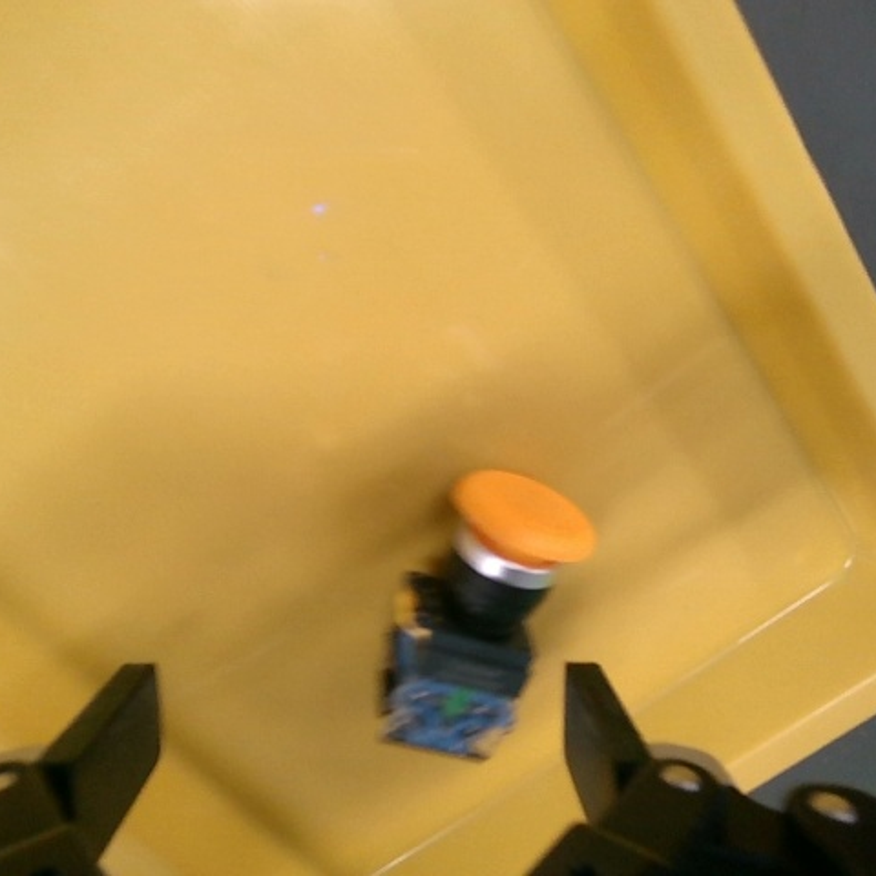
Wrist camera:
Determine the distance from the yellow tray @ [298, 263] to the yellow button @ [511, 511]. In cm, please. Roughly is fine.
About 8 centimetres, straight-line.
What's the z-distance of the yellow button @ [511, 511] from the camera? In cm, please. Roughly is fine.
The yellow button @ [511, 511] sits about 18 centimetres away.
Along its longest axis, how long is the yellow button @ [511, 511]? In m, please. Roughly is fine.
I'd put the yellow button @ [511, 511] at 0.04 metres.
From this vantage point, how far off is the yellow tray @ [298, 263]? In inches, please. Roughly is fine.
I'd say 7 inches.
